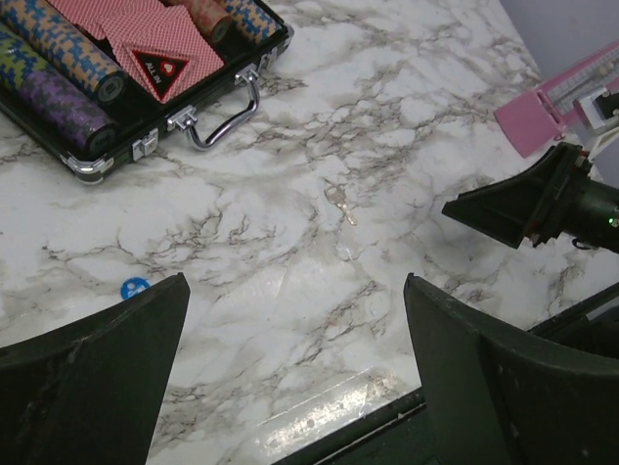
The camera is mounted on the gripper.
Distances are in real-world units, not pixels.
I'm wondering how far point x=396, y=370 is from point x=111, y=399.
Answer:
About 33.8 centimeters.
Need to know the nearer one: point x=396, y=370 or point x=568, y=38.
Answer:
Point x=396, y=370.
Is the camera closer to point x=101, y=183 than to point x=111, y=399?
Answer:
No.
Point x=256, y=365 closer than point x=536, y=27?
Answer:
Yes.
